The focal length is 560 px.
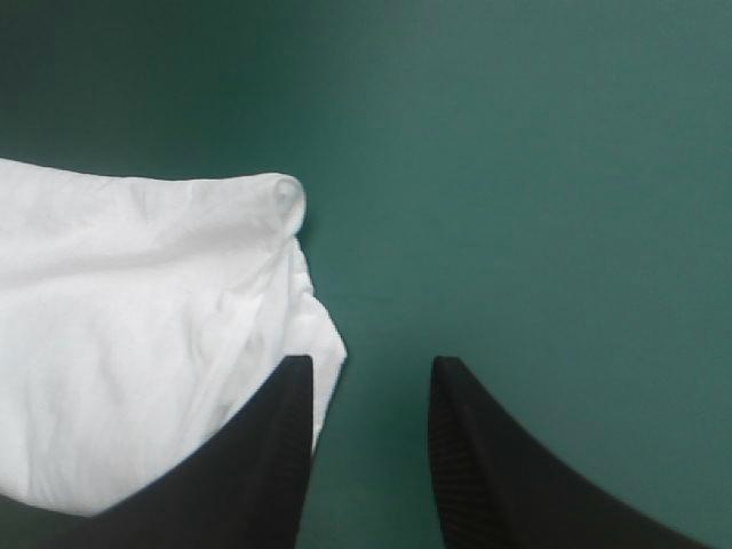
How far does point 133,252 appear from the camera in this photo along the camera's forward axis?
0.993ft

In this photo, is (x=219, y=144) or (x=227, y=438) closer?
(x=227, y=438)

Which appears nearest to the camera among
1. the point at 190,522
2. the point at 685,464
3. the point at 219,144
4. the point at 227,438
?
the point at 190,522

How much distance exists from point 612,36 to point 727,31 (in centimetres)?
5.9

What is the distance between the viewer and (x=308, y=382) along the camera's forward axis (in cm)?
10.9

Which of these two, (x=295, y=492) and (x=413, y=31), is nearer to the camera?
(x=295, y=492)

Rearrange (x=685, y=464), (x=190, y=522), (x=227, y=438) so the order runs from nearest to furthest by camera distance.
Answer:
1. (x=190, y=522)
2. (x=227, y=438)
3. (x=685, y=464)

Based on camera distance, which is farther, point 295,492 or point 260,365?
point 260,365

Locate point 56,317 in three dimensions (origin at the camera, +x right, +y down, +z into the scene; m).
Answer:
(-0.162, 0.037, 0.300)

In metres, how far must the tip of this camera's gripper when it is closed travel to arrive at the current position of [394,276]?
0.169

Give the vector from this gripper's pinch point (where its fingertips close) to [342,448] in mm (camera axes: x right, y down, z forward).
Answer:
(-12, 65, 152)

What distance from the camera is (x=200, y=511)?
6.6 centimetres

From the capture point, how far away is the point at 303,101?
0.316 metres

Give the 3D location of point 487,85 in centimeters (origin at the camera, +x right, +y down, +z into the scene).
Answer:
(6.7, -8.8, 30.7)

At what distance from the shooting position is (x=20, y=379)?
295mm

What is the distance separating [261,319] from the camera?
0.958ft

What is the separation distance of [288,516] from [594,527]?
0.052 m

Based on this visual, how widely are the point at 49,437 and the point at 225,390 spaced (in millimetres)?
92

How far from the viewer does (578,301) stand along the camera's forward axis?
27.8cm

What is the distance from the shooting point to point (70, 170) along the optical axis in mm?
320

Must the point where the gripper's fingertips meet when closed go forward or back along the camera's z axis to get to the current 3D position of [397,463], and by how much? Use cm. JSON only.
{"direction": "forward", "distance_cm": 14.7}

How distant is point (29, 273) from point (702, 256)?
34.6 centimetres

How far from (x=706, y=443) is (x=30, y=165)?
14.77 inches

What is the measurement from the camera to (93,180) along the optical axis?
0.315 m

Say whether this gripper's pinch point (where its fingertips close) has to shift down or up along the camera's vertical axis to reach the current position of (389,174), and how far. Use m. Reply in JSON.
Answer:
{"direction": "up", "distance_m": 0.072}

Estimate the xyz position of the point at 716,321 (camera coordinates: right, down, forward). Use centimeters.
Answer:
(16.6, 3.5, 27.0)

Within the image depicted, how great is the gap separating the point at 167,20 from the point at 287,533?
318 mm
